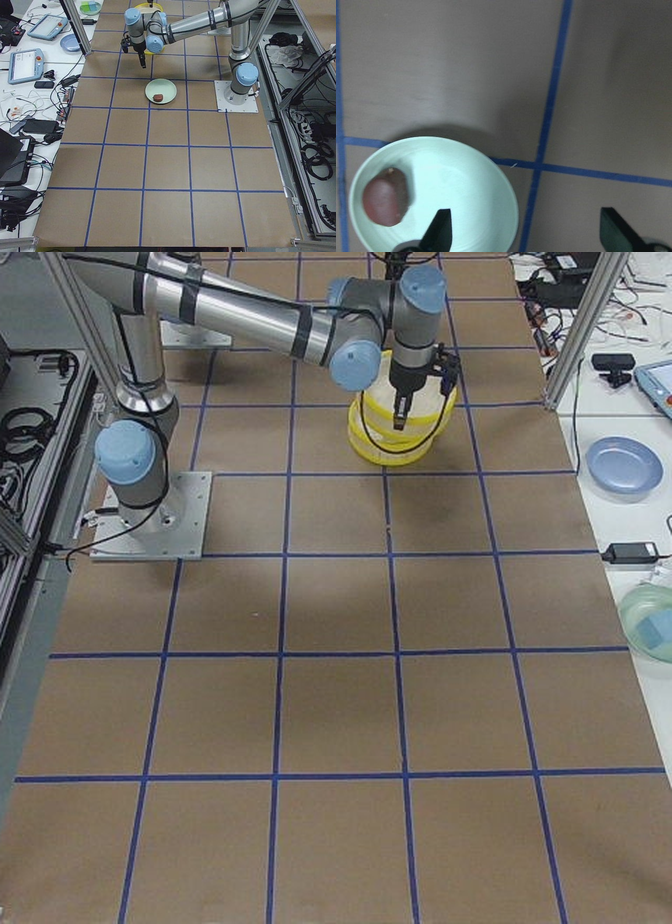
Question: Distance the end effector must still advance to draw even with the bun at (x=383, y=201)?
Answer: approx. 10.6 cm

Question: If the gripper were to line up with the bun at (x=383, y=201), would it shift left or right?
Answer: left

